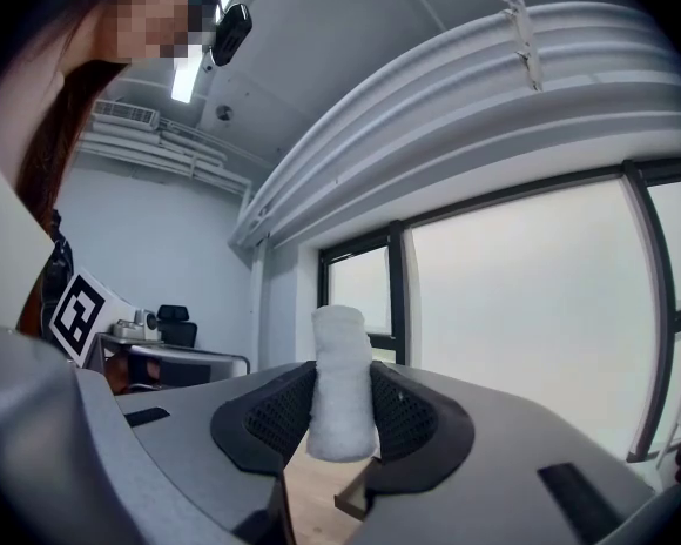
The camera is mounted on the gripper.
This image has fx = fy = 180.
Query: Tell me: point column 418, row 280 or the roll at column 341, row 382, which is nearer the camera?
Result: the roll at column 341, row 382
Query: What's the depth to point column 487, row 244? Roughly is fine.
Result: about 0.9 meters
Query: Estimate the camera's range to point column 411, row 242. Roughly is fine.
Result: about 1.2 meters
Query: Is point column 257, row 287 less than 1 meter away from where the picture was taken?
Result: nope
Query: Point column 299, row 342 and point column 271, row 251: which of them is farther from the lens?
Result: point column 271, row 251
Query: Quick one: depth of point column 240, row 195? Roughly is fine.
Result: about 2.3 meters
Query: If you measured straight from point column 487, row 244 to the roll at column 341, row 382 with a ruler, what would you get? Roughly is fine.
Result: about 1.2 meters
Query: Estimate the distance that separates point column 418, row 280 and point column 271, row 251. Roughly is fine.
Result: about 1.8 meters
